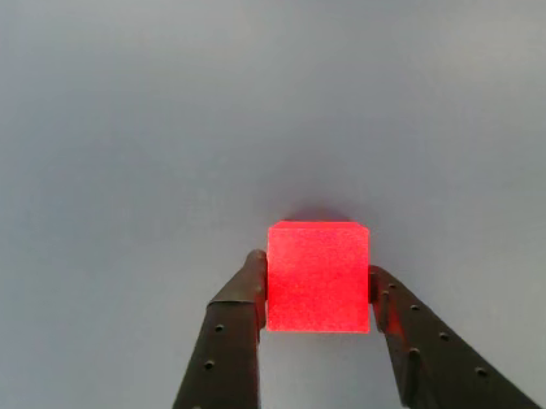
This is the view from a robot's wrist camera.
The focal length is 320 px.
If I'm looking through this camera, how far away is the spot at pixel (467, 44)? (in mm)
143 millimeters.
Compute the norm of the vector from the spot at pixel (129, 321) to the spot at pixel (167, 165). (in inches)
3 inches.
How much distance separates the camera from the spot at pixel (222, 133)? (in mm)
159 millimeters.
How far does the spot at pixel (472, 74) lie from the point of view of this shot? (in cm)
14 centimeters.
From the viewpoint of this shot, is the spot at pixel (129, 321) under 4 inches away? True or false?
False.
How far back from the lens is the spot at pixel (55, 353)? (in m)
0.17 meters.
